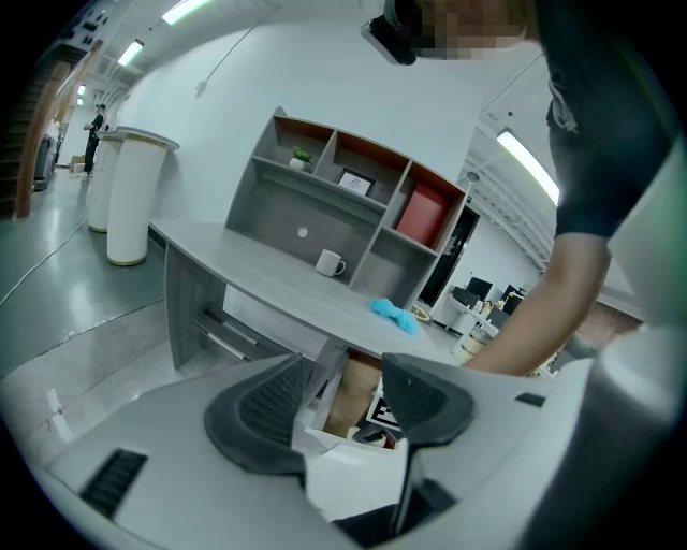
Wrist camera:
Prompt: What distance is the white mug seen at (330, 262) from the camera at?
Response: 0.652 meters

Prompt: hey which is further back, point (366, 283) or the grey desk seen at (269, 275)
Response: point (366, 283)

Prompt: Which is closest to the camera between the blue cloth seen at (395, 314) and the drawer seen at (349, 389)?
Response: the drawer

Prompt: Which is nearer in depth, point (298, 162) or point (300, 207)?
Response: point (298, 162)

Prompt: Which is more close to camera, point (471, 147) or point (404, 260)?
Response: point (404, 260)

